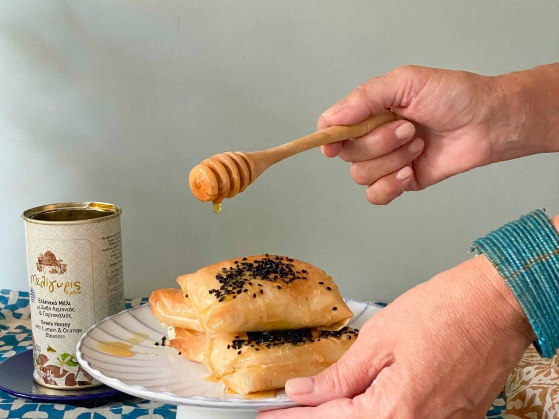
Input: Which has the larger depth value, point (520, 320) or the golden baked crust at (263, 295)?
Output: the golden baked crust at (263, 295)
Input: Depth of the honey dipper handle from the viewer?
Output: 0.681 metres
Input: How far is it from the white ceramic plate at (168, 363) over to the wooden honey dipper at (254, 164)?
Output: 0.165 metres
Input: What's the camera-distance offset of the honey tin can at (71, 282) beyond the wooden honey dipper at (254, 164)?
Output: 0.106 metres
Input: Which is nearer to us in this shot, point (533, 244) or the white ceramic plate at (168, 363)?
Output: point (533, 244)
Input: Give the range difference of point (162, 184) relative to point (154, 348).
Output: 0.252 metres
